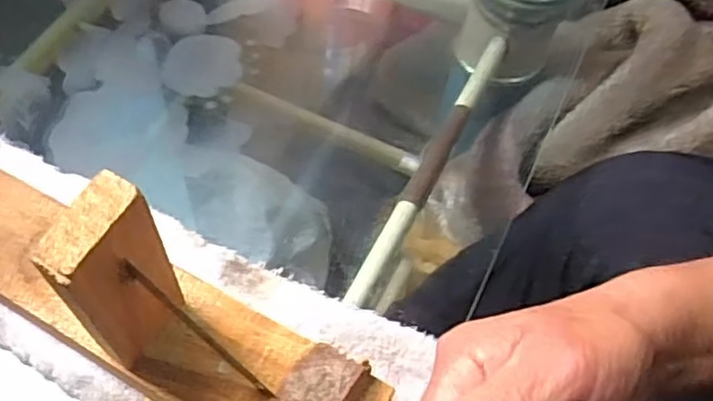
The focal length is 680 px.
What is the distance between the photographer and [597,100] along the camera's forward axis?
62.0 centimetres

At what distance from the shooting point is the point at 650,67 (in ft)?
2.04

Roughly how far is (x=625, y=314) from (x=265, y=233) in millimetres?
435

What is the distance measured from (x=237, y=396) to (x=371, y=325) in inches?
3.06

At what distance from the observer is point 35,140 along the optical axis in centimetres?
39.0

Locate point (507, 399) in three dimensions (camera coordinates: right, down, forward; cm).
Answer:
(5.1, 7.0, 24.8)

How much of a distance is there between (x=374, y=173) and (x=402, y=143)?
88 mm

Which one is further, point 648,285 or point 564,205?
point 564,205

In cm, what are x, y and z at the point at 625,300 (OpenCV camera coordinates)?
(10.7, 4.2, 30.1)

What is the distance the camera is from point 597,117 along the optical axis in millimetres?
618

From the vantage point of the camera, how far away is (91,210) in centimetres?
22.7

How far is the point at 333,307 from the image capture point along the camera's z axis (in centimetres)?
34.2

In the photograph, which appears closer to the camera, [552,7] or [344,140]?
[552,7]

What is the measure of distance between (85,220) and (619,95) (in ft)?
1.66

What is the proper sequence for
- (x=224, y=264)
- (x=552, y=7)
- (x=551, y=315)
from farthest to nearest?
(x=552, y=7), (x=224, y=264), (x=551, y=315)

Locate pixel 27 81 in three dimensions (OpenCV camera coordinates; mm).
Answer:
(-211, -77, 410)

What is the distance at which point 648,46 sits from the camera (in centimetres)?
63.8

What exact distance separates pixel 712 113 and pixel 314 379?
462 mm

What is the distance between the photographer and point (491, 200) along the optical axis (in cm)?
61.3

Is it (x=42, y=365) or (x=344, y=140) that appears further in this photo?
(x=344, y=140)

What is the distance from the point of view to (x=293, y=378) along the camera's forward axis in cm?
29.1

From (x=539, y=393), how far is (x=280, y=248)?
1.515ft

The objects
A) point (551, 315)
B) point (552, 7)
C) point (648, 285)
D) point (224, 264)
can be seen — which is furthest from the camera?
point (552, 7)
